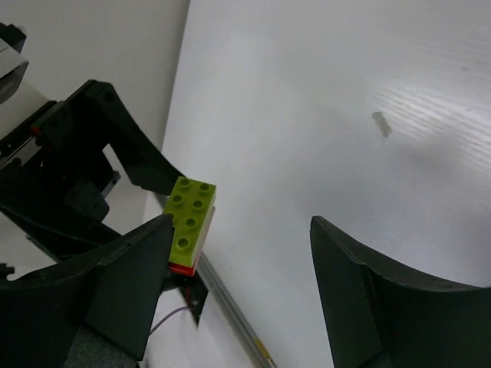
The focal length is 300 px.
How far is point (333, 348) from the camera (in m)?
0.109
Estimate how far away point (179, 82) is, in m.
0.713
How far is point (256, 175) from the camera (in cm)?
48.5
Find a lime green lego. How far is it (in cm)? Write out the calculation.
Position in the image: (192, 199)
Opposite edges: (174, 262), (195, 181)
Size in the image = sqrt((195 - 174)^2 + (262 - 181)^2) = 84 px
Actual size: about 6.5 cm
Depth = focal length * actual size / size in the image = 300 * 6.5 / 84 = 23.2 cm
